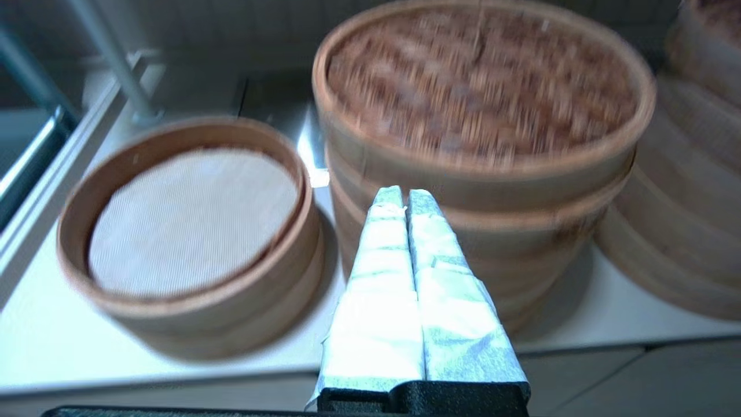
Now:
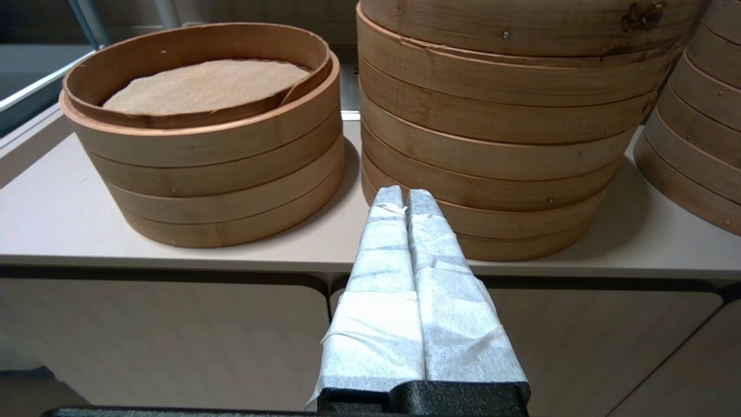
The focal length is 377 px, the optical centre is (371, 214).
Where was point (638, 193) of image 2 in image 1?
[582, 261]
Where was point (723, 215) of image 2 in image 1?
[646, 289]
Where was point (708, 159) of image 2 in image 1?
[636, 246]
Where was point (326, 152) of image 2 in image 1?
[309, 265]
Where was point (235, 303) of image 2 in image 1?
[244, 391]
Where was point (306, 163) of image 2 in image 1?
[293, 286]
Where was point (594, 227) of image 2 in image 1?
[544, 304]
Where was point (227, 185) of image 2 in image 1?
[227, 325]
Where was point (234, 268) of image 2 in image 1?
[240, 374]
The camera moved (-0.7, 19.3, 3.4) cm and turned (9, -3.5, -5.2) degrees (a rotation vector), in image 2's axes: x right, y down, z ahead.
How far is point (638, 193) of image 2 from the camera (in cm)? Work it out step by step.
Same point in image 1: (582, 261)
Lens distortion: small
With the camera's turn undone = (582, 261) rotated by (-9, 3.5, 5.2) degrees = (614, 348)
Parallax in y = 348 − 193 = 155 px
Pixels from centre = 348 − 214 = 134 px
Depth = (focal length × move down − pixels from centre × move ahead) ÷ parallax = (377 × 19.3 − 134 × 3.4) ÷ 155 = (7276.1 − 455.6) ÷ 155 = 6820.5 ÷ 155 = 44.0 cm
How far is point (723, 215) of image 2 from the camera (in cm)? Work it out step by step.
Same point in image 1: (646, 289)
Lens distortion: small
With the camera's turn undone = (646, 289) rotated by (-9, 3.5, 5.2) degrees = (687, 387)
Parallax in y = 387 − 215 = 172 px
Pixels from centre = 387 − 214 = 173 px
Depth = (focal length × move down − pixels from centre × move ahead) ÷ parallax = (377 × 19.3 − 173 × 3.4) ÷ 172 = (7276.1 − 588.2) ÷ 172 = 6687.9 ÷ 172 = 38.9 cm
